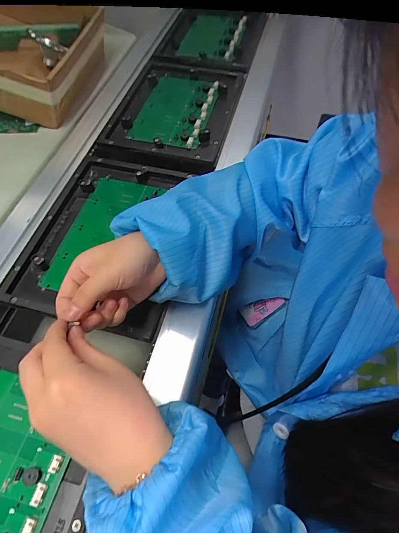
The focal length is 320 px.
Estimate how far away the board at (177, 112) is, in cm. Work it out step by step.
Endpoints: (127, 138), (217, 84)
Actual span ≈ 18.7 cm
Apparent span = sqrt((217 - 127)^2 + (138 - 84)^2) = 105 px
Depth = focal length * actual span / apparent span = 320 * 18.7 / 105 = 57.0 cm
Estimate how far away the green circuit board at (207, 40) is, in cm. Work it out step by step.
Endpoints: (177, 54), (246, 16)
Actual span ≈ 17.4 cm
Apparent span = sqrt((246 - 177)^2 + (54 - 16)^2) = 79 px
Depth = focal length * actual span / apparent span = 320 * 17.4 / 79 = 70.5 cm
